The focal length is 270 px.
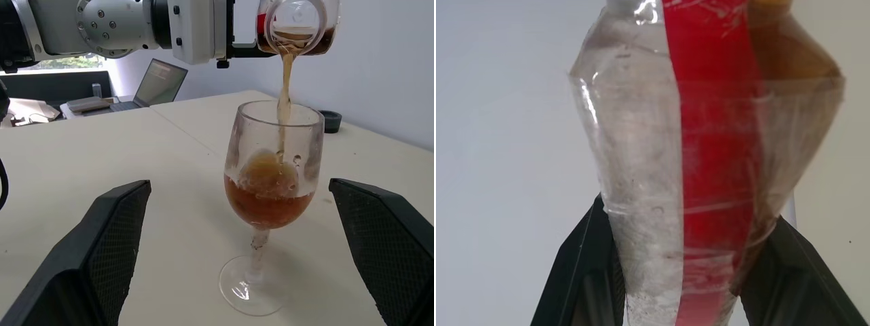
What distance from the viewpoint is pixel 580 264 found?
0.204 ft

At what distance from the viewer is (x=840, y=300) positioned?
0.06 metres

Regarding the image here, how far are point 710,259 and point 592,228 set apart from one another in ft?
0.10

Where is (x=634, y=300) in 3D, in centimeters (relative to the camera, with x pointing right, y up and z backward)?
(-0.5, -4.0, -7.9)

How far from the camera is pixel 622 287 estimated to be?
0.07m

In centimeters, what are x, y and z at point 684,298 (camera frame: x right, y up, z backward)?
(0.8, -3.5, -7.0)

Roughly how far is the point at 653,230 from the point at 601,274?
15 millimetres

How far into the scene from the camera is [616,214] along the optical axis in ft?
0.22

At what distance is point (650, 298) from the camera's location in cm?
7.4

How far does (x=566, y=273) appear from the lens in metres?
0.06

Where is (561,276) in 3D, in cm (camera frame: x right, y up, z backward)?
(-2.1, -2.6, -6.1)

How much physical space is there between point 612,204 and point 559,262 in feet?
0.06

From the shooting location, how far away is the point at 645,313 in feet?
0.26

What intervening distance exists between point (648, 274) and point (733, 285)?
0.02m

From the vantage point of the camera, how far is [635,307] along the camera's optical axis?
0.08 meters

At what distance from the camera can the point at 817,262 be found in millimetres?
66
